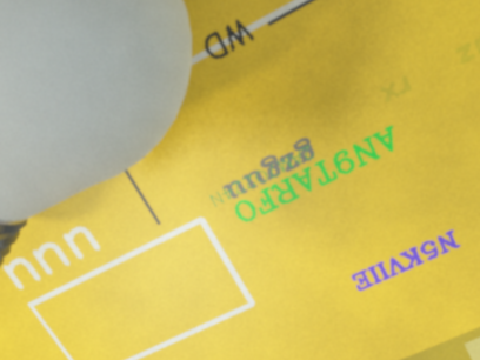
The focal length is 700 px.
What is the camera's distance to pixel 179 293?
0.188 meters

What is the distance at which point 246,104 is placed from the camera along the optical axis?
16.9cm

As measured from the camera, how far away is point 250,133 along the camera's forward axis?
0.565 ft

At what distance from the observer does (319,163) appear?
17.7 centimetres

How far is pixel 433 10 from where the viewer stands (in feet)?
0.542

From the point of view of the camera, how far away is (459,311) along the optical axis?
0.644 feet

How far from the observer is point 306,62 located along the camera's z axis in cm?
16.7

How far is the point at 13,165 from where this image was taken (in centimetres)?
11.9

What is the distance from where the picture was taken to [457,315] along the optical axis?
7.75 inches
